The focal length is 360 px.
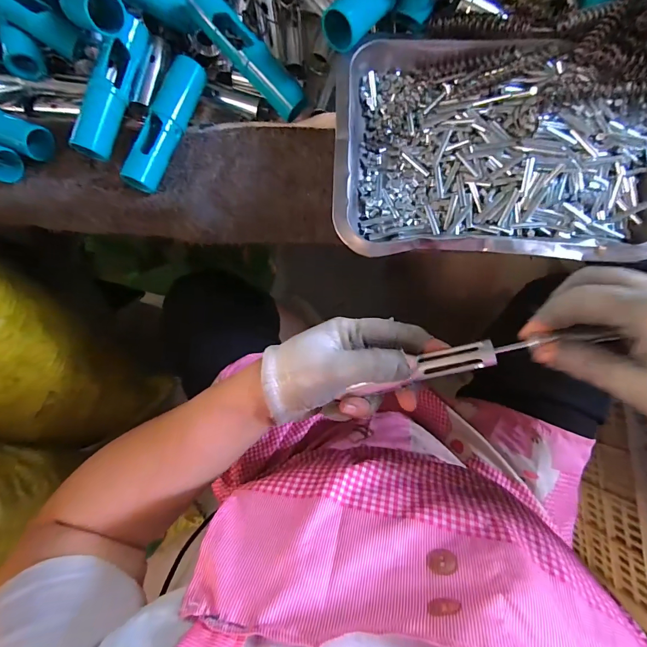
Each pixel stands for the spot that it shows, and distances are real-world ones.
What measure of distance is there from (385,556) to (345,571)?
26 mm

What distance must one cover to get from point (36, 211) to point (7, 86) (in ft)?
0.366

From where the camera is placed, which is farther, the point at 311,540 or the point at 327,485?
the point at 327,485

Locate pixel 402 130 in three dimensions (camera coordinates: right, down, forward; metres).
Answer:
(0.066, -0.163, 0.308)

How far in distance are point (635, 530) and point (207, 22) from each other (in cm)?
89.0

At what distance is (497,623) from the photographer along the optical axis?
0.559ft

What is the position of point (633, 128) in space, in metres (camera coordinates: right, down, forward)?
(0.232, -0.146, 0.273)

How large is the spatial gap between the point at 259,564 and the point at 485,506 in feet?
0.515

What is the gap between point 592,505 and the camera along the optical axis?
69.7cm

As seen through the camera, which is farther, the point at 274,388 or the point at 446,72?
the point at 446,72

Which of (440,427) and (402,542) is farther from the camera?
(440,427)

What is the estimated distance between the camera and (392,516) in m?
0.237

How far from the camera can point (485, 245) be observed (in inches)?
11.01

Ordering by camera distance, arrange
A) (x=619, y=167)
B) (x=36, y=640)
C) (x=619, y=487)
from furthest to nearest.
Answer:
(x=619, y=487), (x=619, y=167), (x=36, y=640)

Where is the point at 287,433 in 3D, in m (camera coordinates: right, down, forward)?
(-0.045, 0.139, 0.460)

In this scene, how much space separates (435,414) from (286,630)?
0.345 meters

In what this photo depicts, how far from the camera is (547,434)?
410 millimetres

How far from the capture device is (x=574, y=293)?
8.53 inches

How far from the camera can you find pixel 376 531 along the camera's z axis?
0.228 metres

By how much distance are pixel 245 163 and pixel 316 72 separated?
0.394 ft

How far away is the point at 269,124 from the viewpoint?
0.335m

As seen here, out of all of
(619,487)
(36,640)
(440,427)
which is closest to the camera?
(36,640)

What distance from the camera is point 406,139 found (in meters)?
0.307
